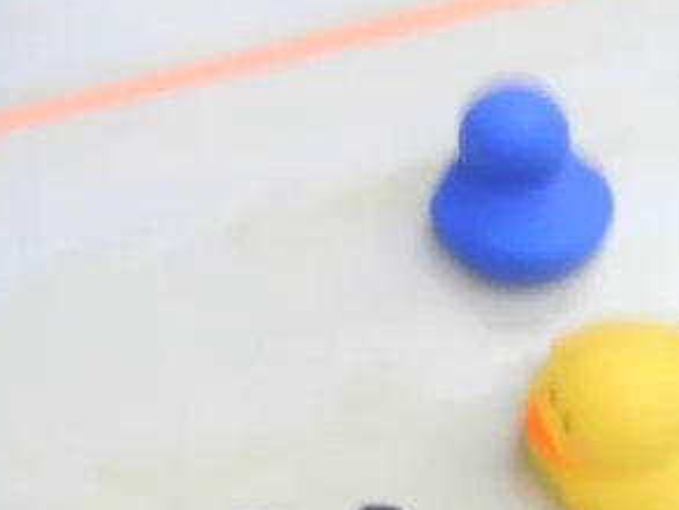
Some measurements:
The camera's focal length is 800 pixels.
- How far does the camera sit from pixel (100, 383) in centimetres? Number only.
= 24.0
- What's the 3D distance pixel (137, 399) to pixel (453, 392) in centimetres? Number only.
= 9.2
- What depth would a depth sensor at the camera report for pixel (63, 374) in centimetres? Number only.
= 24.3
